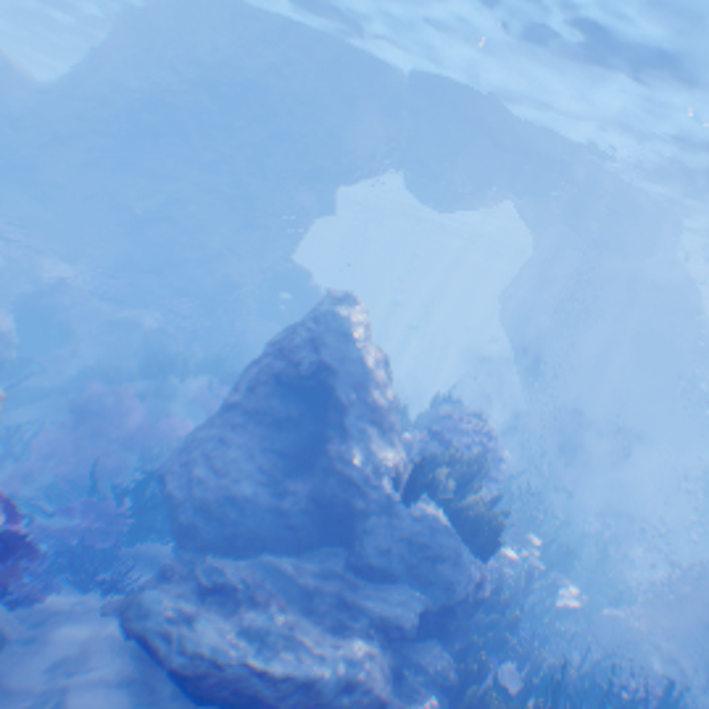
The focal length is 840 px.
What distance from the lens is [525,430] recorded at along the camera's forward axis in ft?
118

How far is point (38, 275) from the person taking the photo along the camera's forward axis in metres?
23.2

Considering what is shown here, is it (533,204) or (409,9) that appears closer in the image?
(409,9)

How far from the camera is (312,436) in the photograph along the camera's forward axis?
1175 cm

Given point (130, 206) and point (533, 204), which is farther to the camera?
point (533, 204)

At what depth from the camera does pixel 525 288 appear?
35.8 m

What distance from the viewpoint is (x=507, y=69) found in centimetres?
2416

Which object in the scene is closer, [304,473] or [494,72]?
[304,473]

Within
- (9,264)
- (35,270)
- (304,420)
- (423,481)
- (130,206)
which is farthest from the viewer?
(130,206)

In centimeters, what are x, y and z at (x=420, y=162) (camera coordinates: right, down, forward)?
(241, -699, 2966)

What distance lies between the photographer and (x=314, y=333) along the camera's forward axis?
1196 cm

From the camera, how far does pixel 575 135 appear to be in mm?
28517

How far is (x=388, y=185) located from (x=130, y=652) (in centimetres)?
4989

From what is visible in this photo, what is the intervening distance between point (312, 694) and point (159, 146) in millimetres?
22261

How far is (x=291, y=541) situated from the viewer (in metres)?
11.1

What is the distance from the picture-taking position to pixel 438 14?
71.2 ft

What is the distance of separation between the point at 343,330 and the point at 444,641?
13.6 ft

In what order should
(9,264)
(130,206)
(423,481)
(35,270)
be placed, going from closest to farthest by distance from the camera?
1. (423,481)
2. (35,270)
3. (9,264)
4. (130,206)

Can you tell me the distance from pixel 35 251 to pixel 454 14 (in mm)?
13595

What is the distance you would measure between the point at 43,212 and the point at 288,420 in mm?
18001

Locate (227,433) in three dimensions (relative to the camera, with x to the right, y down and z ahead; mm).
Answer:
(-1544, 909, 11946)

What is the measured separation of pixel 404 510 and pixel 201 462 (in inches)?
106

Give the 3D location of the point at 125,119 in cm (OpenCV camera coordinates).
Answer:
(-688, -739, 2671)
